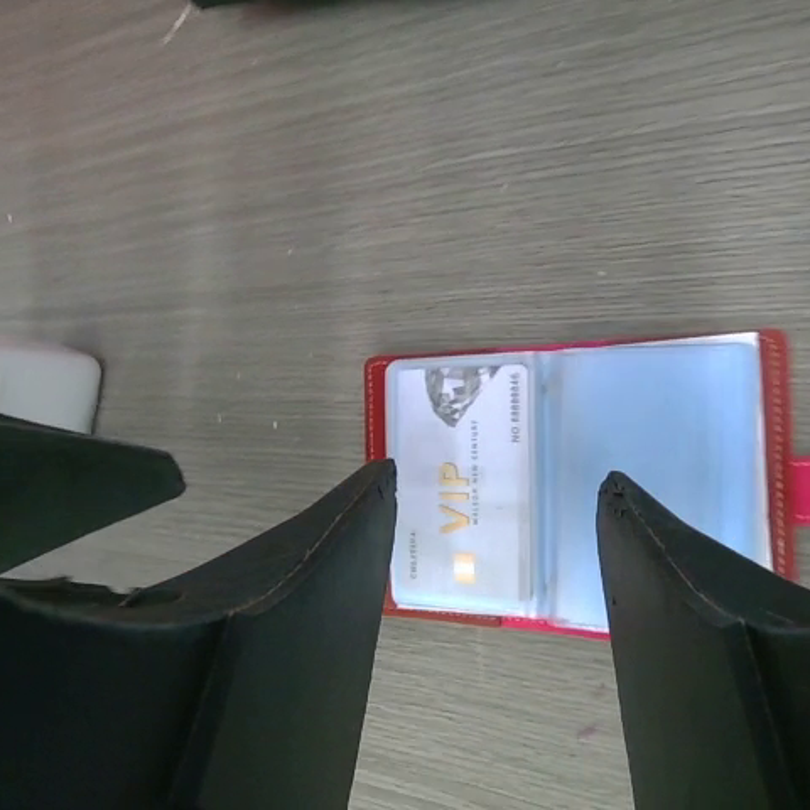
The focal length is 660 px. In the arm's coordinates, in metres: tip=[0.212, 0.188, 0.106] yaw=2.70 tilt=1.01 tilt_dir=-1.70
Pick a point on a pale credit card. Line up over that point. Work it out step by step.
Pale credit card: at (459, 437)
Going straight down, the gripper lands at: (612, 471)
Offset right in the image ≈ -0.055 m
Offset up in the image ≈ 0.012 m
Image right, in the arm's axes = (cos(yaw), sin(yaw)) = (cos(2.70), sin(2.70)) = (-0.904, 0.427)
Image up, in the arm's axes = (-sin(yaw), cos(yaw)) = (-0.427, -0.904)
Move = offset right * image right + offset up * image up = -0.055 * (-0.904, 0.427) + 0.012 * (-0.427, -0.904) = (0.045, -0.034) m
New position = tip + move = (0.212, 0.188) + (0.045, -0.034) = (0.257, 0.154) m
Length of the move = sqrt(0.045^2 + (-0.034)^2) = 0.056 m
Lined up to begin with (within 0.02 m)? 0.056 >= 0.02, so no
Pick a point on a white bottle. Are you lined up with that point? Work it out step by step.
White bottle: at (39, 383)
Going straight down, the gripper lands at: (612, 471)
Offset right in the image ≈ -0.269 m
Offset up in the image ≈ 0.036 m
Image right, in the arm's axes = (cos(yaw), sin(yaw)) = (cos(2.70), sin(2.70)) = (-0.904, 0.427)
Image up, in the arm's axes = (-sin(yaw), cos(yaw)) = (-0.427, -0.904)
Move = offset right * image right + offset up * image up = -0.269 * (-0.904, 0.427) + 0.036 * (-0.427, -0.904) = (0.228, -0.147) m
New position = tip + move = (0.212, 0.188) + (0.228, -0.147) = (0.440, 0.041) m
Length of the move = sqrt(0.228^2 + (-0.147)^2) = 0.271 m
Lined up (within 0.02 m)? 0.271 >= 0.02, so no
